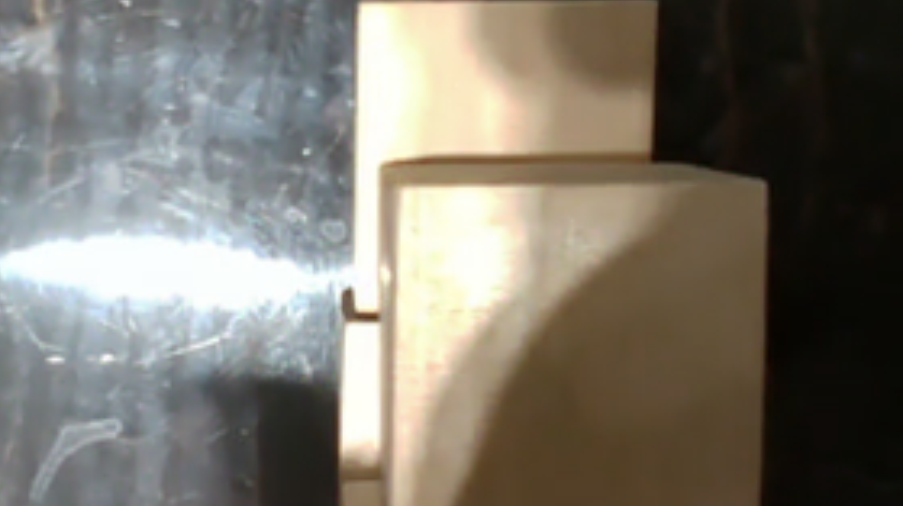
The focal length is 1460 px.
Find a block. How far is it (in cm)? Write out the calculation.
Position in the image: (578, 269)
Endpoints: (384, 361), (761, 367)
Size in the image = sqrt((761 - 384)^2 + (367 - 361)^2) = 377 px
True size: about 4.8 cm
Distance = focal length * true size / size in the image = 1460 * 4.8 / 377 = 18.6 cm
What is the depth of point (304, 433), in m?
0.29
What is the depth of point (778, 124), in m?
0.28
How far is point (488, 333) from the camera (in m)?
0.19
